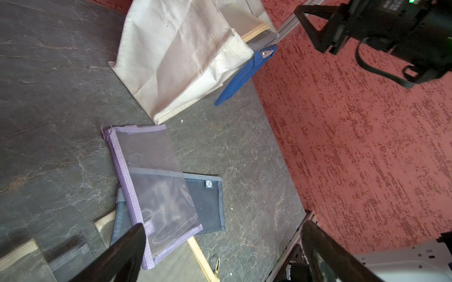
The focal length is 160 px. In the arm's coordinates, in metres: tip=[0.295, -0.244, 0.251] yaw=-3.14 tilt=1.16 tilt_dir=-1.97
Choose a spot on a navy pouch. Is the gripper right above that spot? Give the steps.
Navy pouch: at (207, 202)
Where the gripper would land: (124, 236)
Offset right in the image ≈ 0.155 m
Offset up in the image ≈ 0.065 m
Image right, in the arm's axes = (cos(yaw), sin(yaw)) = (cos(-3.14), sin(-3.14)) = (-1.000, -0.002)
Image up, in the arm's axes = (-sin(yaw), cos(yaw)) = (0.002, -1.000)
Move = offset right × image right + offset up × image up = 0.155 × (-1.000, -0.002) + 0.065 × (0.002, -1.000) = (-0.155, -0.065) m
Target = tip + move = (0.295, -0.244) + (-0.155, -0.065) = (0.140, -0.309) m
Distance to move = √((-0.155)² + (-0.065)²) = 0.168 m
Lined up (within 0.02 m)? 0.168 ≥ 0.02, so no
